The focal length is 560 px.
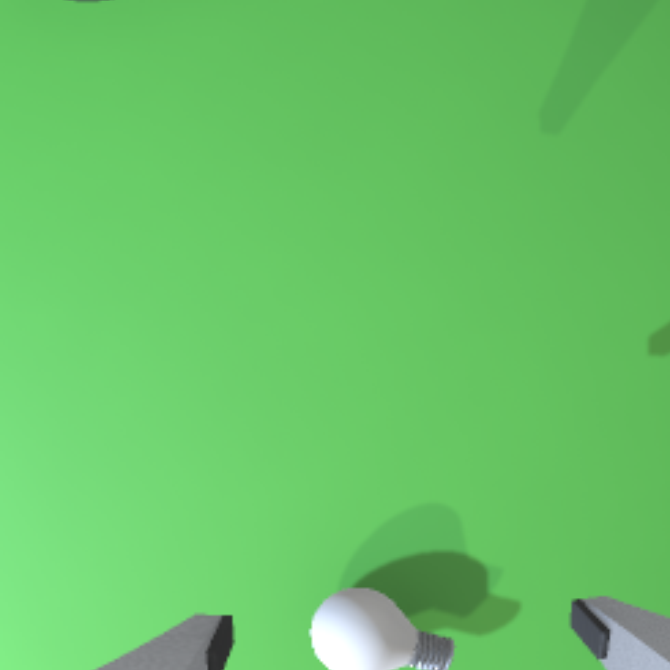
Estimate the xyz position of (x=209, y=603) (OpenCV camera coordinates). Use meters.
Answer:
(-0.047, 0.097, 0.187)

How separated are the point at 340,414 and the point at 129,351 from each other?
7.7cm

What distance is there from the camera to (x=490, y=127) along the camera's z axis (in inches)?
7.47

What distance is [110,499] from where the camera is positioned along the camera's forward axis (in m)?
0.19

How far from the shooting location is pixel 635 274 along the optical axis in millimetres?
187

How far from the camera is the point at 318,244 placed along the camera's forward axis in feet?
0.62

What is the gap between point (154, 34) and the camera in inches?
7.62

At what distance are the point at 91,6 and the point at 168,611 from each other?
0.799ft

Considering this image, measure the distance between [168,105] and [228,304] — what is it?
8.0 cm

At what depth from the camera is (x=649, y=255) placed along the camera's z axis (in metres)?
0.19

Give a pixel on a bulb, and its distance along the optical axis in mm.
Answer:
[373,635], 156 mm

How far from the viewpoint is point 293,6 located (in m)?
0.19

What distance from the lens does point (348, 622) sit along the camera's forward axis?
0.520 feet

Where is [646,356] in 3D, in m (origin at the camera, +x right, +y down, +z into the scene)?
(0.115, 0.008, 0.186)
